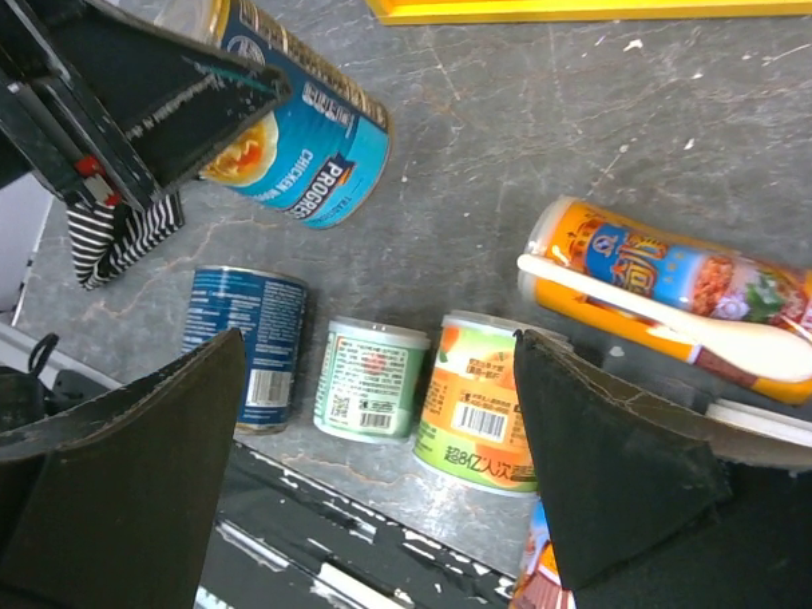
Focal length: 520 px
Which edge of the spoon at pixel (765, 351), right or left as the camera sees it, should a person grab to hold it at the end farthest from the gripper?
right
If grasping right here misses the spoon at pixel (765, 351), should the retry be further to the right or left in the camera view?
right
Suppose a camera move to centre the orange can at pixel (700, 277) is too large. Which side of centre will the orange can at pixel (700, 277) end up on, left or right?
left
